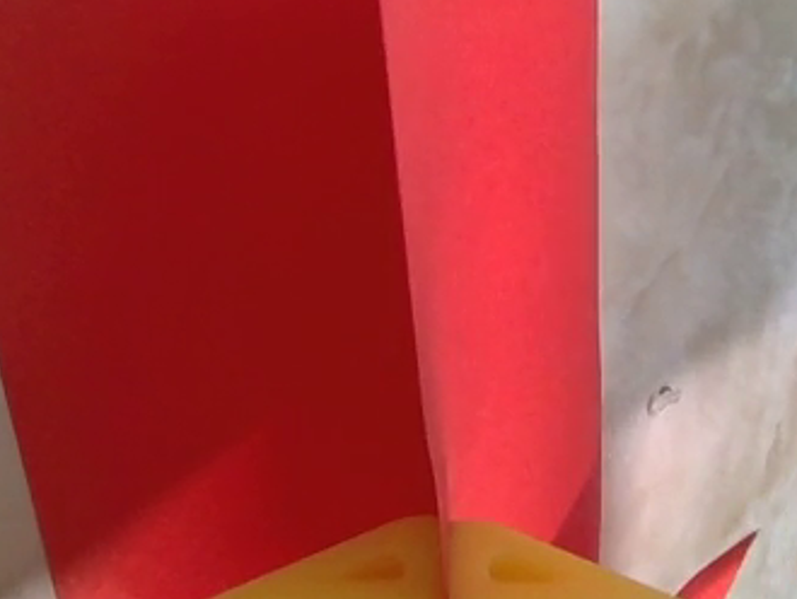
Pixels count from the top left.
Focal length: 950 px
Seen from the gripper's frame, the fingertips reach the red paper at (182, 262) by moving 3 centimeters left, 3 centimeters up and 2 centimeters forward.
